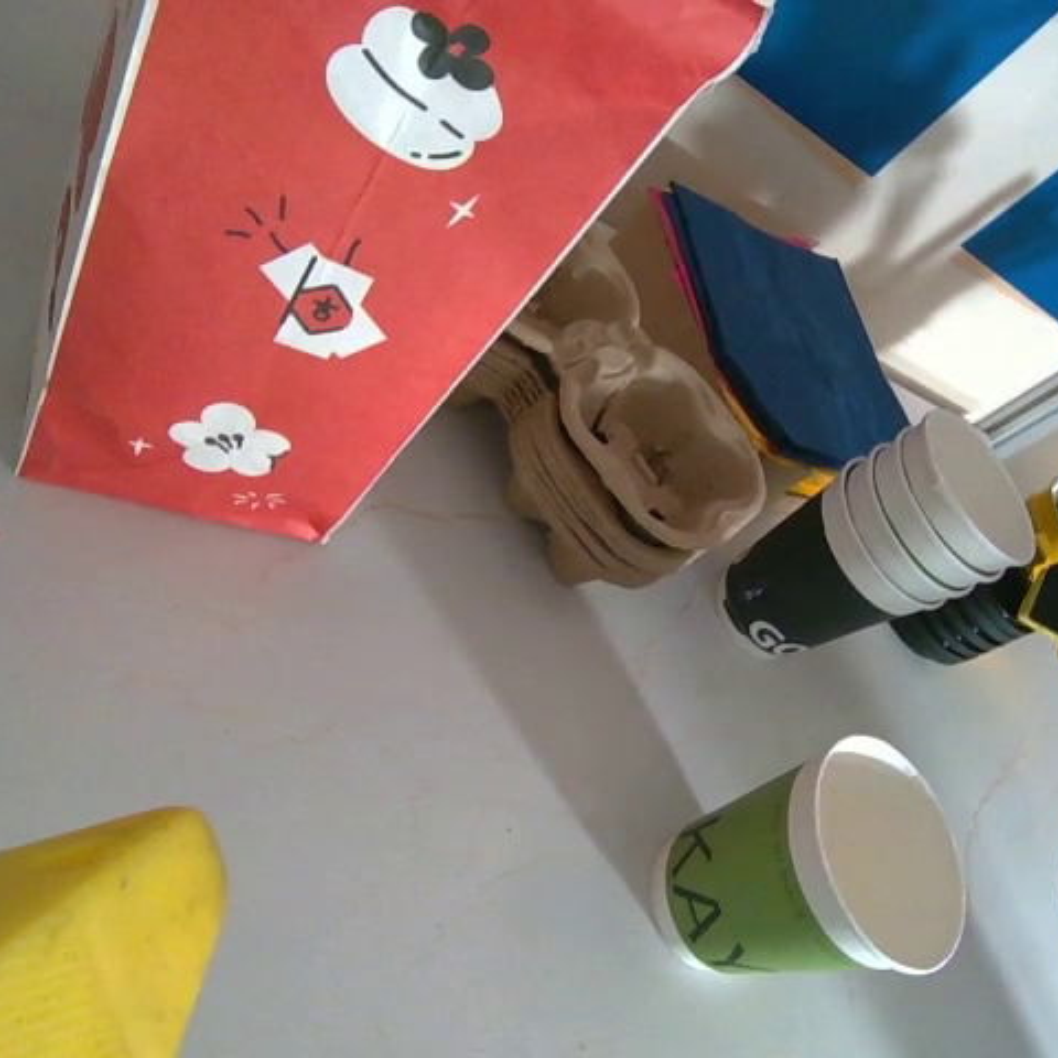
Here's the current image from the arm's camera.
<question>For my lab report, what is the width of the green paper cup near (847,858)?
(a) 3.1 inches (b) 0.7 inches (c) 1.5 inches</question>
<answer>(a) 3.1 inches</answer>
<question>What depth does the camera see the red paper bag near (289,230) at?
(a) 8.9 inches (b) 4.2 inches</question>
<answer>(a) 8.9 inches</answer>
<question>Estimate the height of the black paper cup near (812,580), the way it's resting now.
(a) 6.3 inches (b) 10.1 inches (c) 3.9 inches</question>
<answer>(c) 3.9 inches</answer>
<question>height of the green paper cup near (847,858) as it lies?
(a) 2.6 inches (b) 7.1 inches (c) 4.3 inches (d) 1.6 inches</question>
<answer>(c) 4.3 inches</answer>
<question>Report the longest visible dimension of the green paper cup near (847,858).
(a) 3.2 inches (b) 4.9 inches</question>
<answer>(b) 4.9 inches</answer>
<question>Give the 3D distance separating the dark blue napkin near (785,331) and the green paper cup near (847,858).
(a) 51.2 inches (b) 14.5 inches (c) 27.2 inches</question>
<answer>(b) 14.5 inches</answer>
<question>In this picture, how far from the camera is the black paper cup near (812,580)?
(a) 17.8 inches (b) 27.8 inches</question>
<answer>(a) 17.8 inches</answer>
